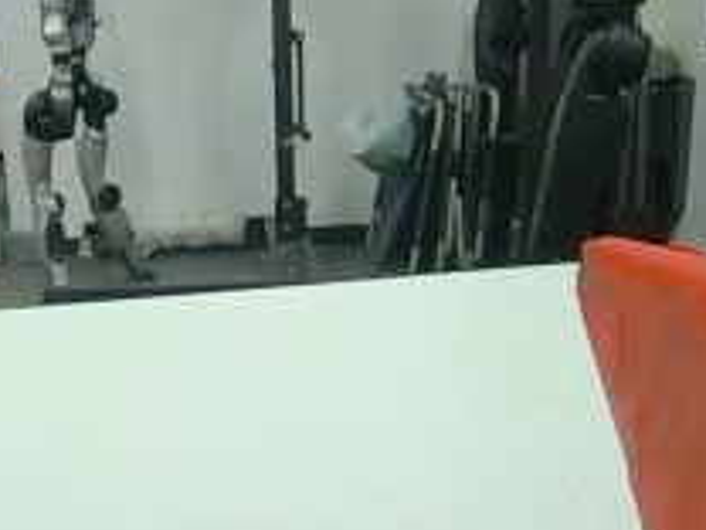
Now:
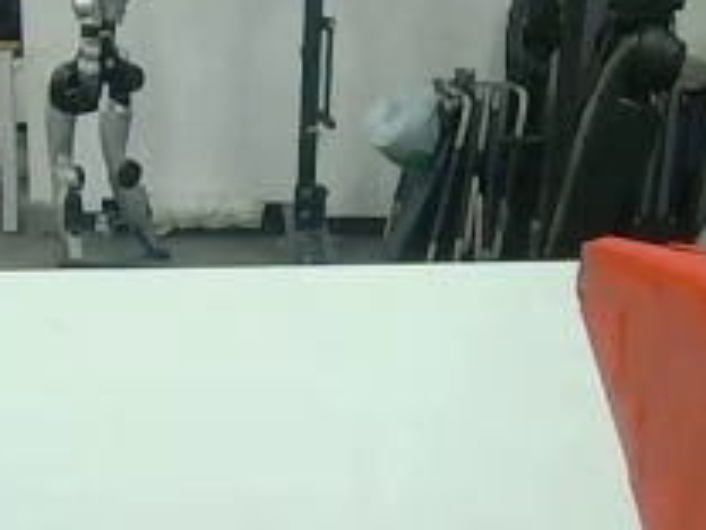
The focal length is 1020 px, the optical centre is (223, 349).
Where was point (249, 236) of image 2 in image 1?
[232, 251]
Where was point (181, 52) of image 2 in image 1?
[153, 74]
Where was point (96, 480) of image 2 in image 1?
[91, 515]
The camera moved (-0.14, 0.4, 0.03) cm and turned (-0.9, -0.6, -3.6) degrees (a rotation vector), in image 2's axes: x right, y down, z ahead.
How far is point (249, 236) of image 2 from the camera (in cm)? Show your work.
Match in image 1: (232, 251)
Lens distortion: small
Without the rotation = (232, 251) rotated by (0.9, 0.6, 3.6) degrees = (249, 236)
Shift in x = 249 − 249 = 0 px, too small to triangulate
Estimated depth ≈ 370.6 cm
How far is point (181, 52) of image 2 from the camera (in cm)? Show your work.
Match in image 1: (153, 74)
Lens distortion: small
Without the rotation = (153, 74) rotated by (0.9, 0.6, 3.6) degrees = (181, 53)
Shift in y = 53 − 52 = 1 px, too small to triangulate
Estimated depth ≈ 353.9 cm
